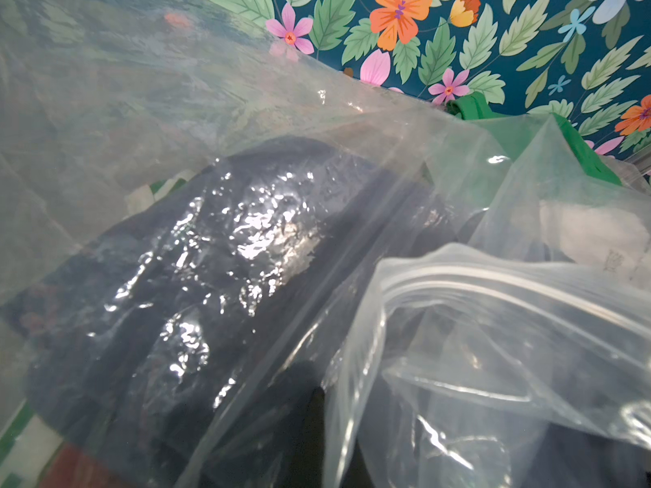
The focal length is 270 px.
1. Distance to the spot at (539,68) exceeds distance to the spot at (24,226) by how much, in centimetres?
20.8 centimetres
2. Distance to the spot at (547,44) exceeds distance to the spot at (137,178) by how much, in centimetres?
14.9 centimetres
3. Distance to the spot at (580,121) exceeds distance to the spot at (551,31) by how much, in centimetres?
11.0 centimetres
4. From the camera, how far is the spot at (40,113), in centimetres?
21.3 centimetres
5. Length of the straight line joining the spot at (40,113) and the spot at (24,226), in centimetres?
9.6 centimetres
